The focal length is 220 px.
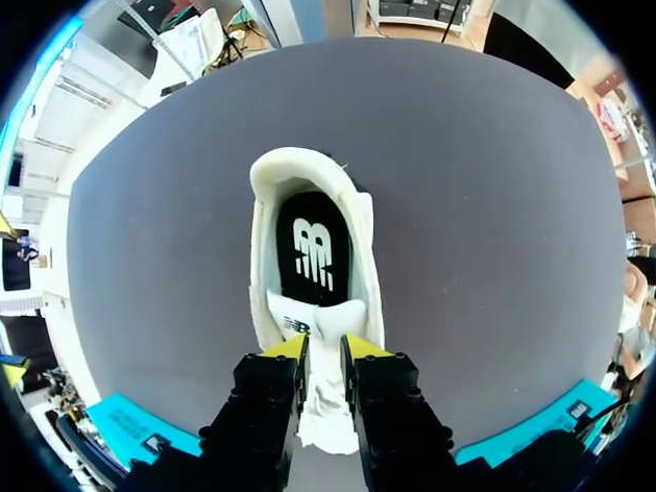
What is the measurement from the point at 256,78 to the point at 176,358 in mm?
423

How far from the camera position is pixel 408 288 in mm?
205

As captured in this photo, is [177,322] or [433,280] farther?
[177,322]

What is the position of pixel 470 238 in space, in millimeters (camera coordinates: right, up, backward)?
(151, 9, -198)

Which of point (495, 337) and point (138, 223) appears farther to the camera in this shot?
point (138, 223)

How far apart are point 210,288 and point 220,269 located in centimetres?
2.9

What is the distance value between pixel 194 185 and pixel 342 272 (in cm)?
22.0

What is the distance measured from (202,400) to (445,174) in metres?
0.44

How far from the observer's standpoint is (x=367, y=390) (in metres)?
0.06

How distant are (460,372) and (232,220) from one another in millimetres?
319

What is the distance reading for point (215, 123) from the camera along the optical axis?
0.24 metres

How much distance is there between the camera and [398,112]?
0.21 metres

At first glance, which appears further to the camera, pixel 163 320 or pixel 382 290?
pixel 163 320

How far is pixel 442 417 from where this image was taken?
0.625 ft

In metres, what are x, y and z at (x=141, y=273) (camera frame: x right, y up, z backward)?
(-0.290, -0.041, -0.250)

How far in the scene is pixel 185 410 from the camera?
0.777ft

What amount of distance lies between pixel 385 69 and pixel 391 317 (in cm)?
30.5

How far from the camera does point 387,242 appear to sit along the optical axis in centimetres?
20.9

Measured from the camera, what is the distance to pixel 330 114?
221 millimetres

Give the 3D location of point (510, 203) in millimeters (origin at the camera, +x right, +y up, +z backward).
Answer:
(216, 51, -192)

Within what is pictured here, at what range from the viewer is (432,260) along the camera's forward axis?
0.20m
